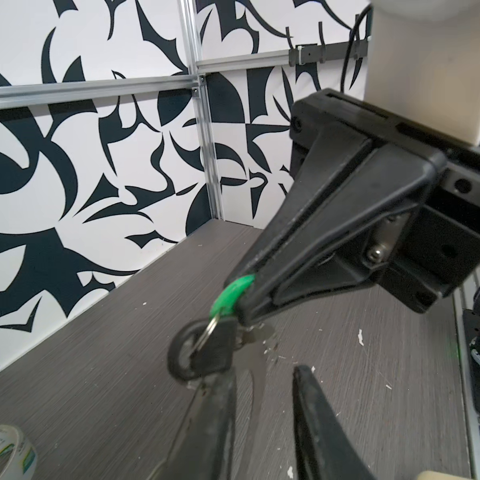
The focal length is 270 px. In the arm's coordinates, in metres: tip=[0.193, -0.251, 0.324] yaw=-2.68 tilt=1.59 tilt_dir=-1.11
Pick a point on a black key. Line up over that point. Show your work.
Black key: pixel (201, 357)
Spot straight below the gripper: below the picture
Offset right in the picture ≈ -0.017 m
Offset up in the picture ≈ -0.001 m
Picture right, in the arm's axes = (cos(yaw), sin(yaw)) = (cos(-2.68), sin(-2.68)) = (-0.895, -0.445)
Picture up, in the arm's axes = (-sin(yaw), cos(yaw)) = (0.445, -0.895)
Move = offset right × picture right + offset up × picture up = -0.017 × (-0.895, -0.445) + (-0.001) × (0.445, -0.895) = (0.015, 0.008) m
Target = tip + move = (0.193, -0.251) + (0.015, 0.008) = (0.208, -0.243) m
Length of the move = √(0.015² + 0.008²) = 0.017 m
Lined up before the move (within 0.02 m)? 0.017 < 0.02, so yes
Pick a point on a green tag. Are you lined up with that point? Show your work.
Green tag: pixel (230, 295)
Spot straight below the gripper: below the picture
Offset right in the picture ≈ -0.008 m
Offset up in the picture ≈ 0.007 m
Picture right, in the arm's axes = (cos(yaw), sin(yaw)) = (cos(-2.68), sin(-2.68)) = (-0.895, -0.445)
Picture up, in the arm's axes = (-sin(yaw), cos(yaw)) = (0.445, -0.895)
Move = offset right × picture right + offset up × picture up = -0.008 × (-0.895, -0.445) + 0.007 × (0.445, -0.895) = (0.010, -0.003) m
Target = tip + move = (0.193, -0.251) + (0.010, -0.003) = (0.203, -0.254) m
Length of the move = √(0.010² + (-0.003)²) = 0.010 m
Lined up (within 0.02 m)? 0.010 < 0.02, so yes
